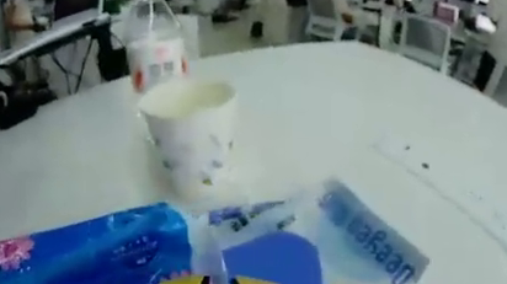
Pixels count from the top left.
Question: In this picture, how far from the camera is the paper cup at 191,122, in metres?
Answer: 0.16 m

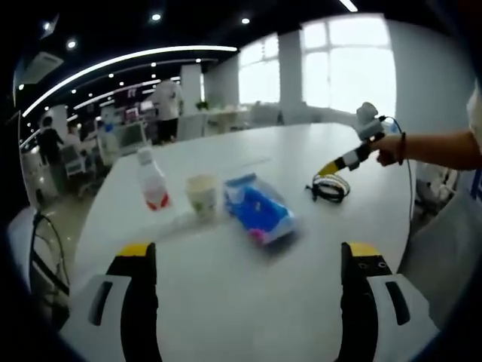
Question: In this picture, how far from the camera is the pale paper cup at 201,185, in metres?
Answer: 0.34 m

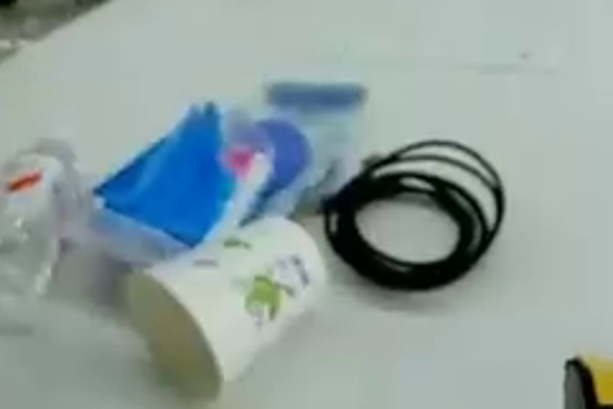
Question: In this picture, how far from the camera is the cup at 222,301, in metres?
Answer: 0.22 m

